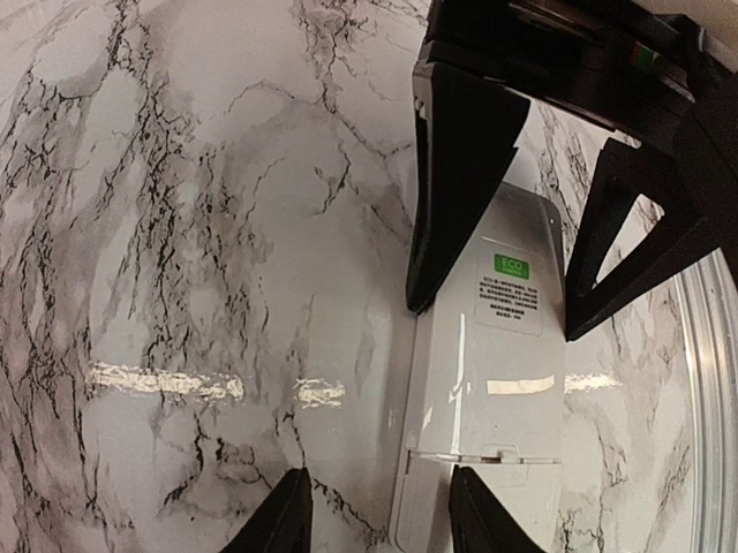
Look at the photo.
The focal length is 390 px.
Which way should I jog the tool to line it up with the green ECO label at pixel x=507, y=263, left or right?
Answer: Going by the photo, right.
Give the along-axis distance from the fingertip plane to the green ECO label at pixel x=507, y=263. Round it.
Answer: 6 cm forward.
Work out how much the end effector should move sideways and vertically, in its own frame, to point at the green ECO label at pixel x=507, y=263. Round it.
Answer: Move the gripper 4 cm right and 4 cm up.
